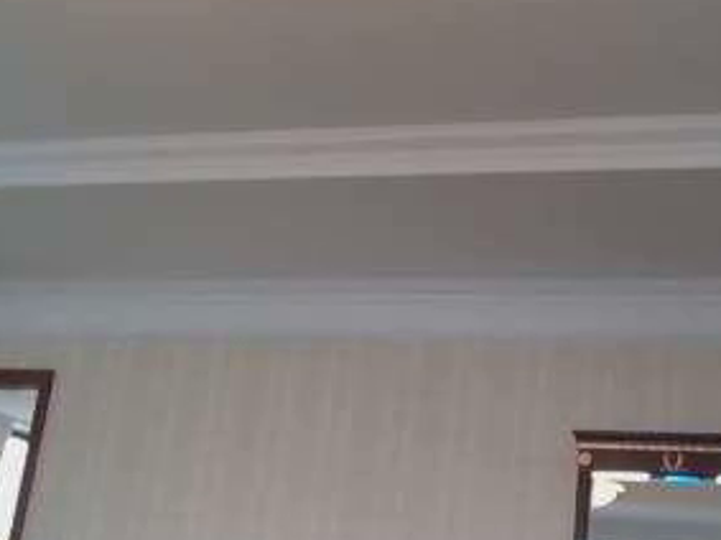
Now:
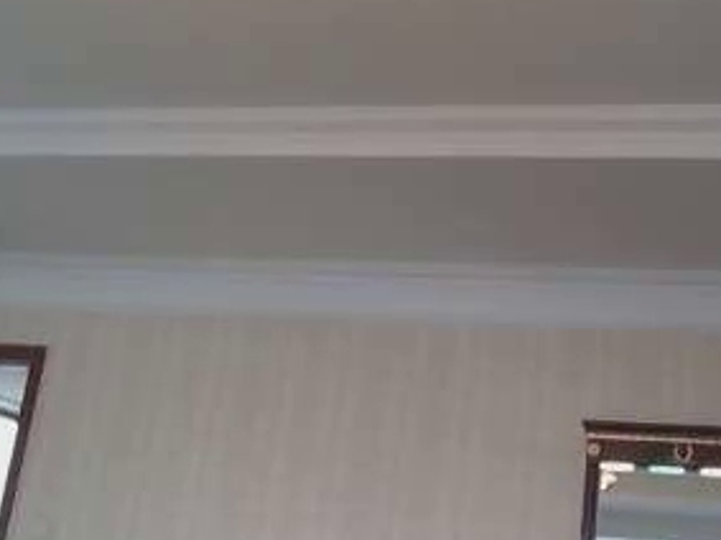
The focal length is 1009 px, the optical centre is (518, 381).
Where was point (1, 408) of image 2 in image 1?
[20, 432]
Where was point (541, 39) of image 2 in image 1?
[507, 57]
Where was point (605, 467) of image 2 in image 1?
[596, 476]
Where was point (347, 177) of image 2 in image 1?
[332, 197]
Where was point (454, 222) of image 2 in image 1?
[441, 239]
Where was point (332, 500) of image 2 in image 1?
[330, 515]
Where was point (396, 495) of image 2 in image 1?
[392, 508]
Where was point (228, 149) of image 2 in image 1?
[214, 173]
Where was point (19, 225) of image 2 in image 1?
[23, 253]
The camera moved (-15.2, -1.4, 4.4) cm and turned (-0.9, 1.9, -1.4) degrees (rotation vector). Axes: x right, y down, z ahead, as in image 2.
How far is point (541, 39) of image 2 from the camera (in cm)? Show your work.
Same point in image 1: (507, 57)
Lens distortion: small
Corrected for the turn = (507, 57) rotated by (0.9, -1.9, 1.4) degrees = (482, 39)
Parallax in x = 482 - 541 = -59 px
Pixels from centre = 482 - 518 = -36 px
Depth = (focal length · move right - pixels from centre · move ahead) / parallax = (1009 · (-15.2) - (-36) · 4.4) / (-59) = (-15336.8 - (-158.4)) / (-59) = -15178.4 / (-59) = 257.3 cm
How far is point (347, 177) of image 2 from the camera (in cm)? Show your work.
Same point in image 1: (332, 197)
Lens distortion: small
Corrected for the turn = (332, 197) rotated by (0.9, -1.9, 1.4) degrees = (301, 174)
Parallax in x = 301 - 347 = -46 px
Pixels from centre = 301 - 518 = -217 px
Depth = (focal length · move right - pixels from centre · move ahead) / parallax = (1009 · (-15.2) - (-217) · 4.4) / (-46) = (-15336.8 - (-954.8)) / (-46) = -14382 / (-46) = 312.7 cm
